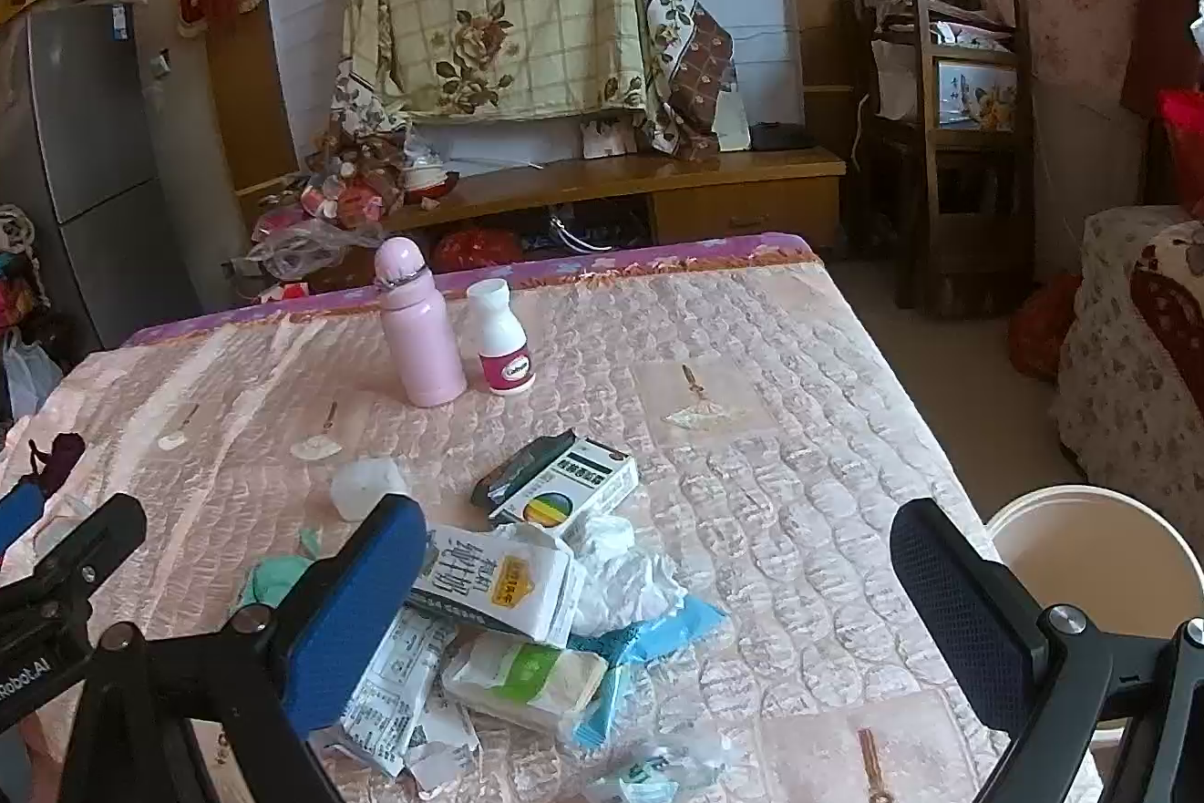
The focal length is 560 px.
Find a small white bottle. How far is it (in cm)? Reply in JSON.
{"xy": [499, 338], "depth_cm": 50.8}
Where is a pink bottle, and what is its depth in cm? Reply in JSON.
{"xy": [414, 310], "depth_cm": 48.3}
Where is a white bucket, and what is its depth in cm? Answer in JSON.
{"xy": [1092, 549], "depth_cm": 40.8}
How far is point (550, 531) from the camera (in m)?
0.337
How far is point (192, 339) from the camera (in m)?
0.773
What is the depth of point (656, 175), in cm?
148.6
